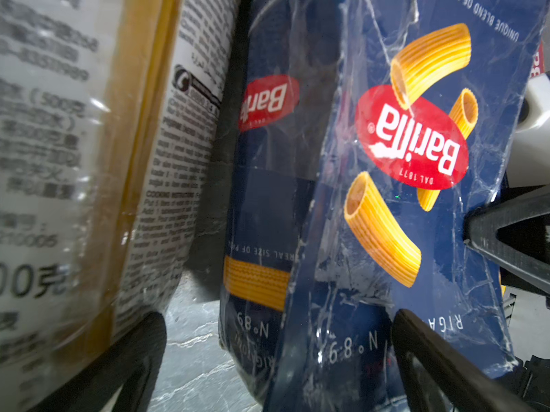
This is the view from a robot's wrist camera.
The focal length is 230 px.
The 3D distance between the surface at column 345, row 15 and the surface at column 528, row 197 comes to 14 cm.
Weighing the surface at column 528, row 197 against the surface at column 345, row 15 for camera distance, the nearer is the surface at column 345, row 15.
The segment joining the surface at column 341, row 52 and the surface at column 81, row 258 has a length of 9 cm.
In terms of distance to the camera, between the surface at column 339, row 380 and the surface at column 341, row 52 the larger belongs to the surface at column 339, row 380.
The image puts the surface at column 280, row 377 at a depth of 7 cm.
The straight-line distance between the surface at column 414, row 228 and the surface at column 280, row 377 is 8 cm.
Out of the surface at column 81, row 258 and the surface at column 414, row 228, closest to the camera is the surface at column 81, row 258.
